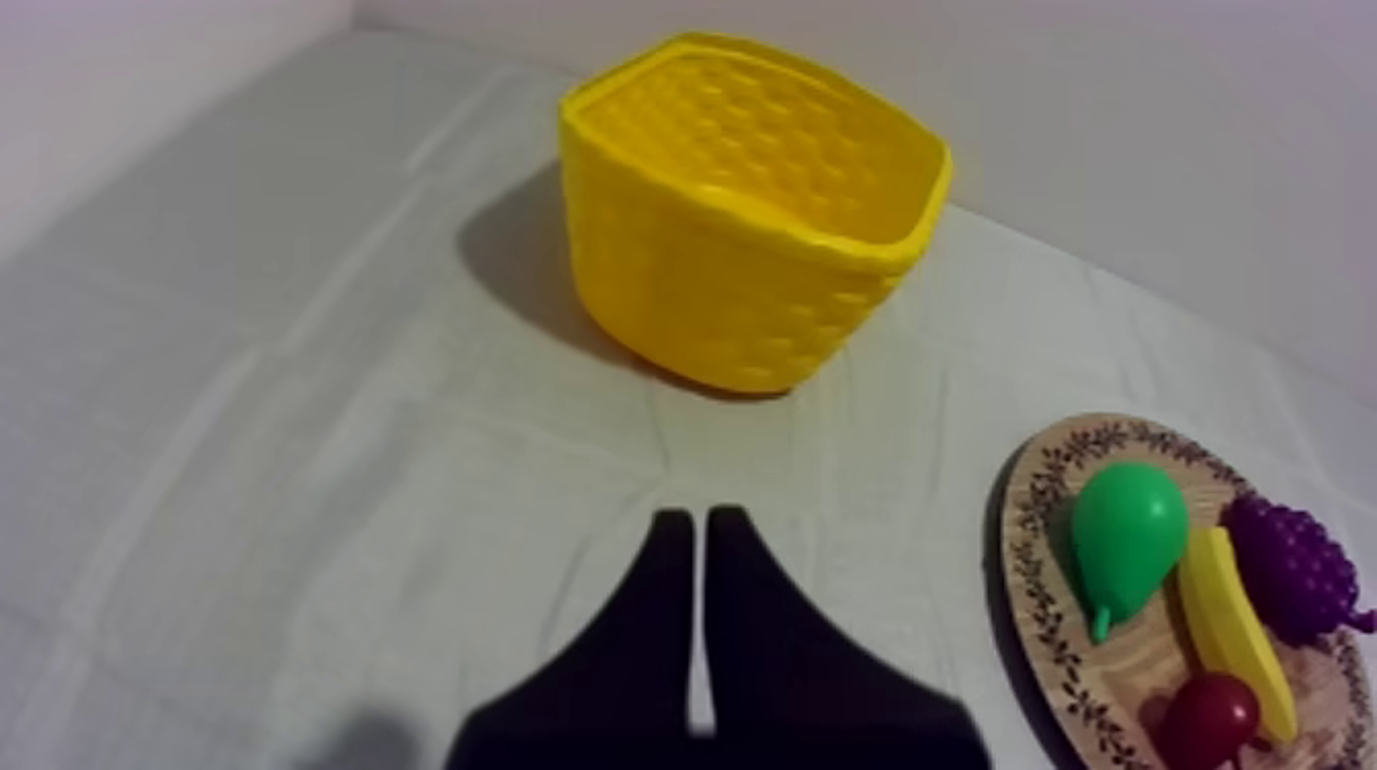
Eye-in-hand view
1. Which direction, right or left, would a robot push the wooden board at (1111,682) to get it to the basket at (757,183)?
left
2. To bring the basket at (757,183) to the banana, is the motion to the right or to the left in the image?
right
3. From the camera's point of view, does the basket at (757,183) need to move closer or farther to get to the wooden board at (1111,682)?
closer
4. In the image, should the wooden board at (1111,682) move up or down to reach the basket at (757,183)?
up
